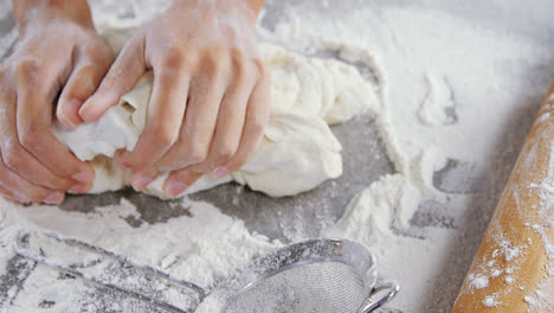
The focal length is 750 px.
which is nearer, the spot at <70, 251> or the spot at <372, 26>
The spot at <70, 251>
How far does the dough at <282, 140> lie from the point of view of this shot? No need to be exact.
23 in
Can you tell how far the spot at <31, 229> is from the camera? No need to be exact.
23 in
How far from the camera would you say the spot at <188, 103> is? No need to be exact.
21 in
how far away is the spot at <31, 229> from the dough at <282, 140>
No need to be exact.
8 in
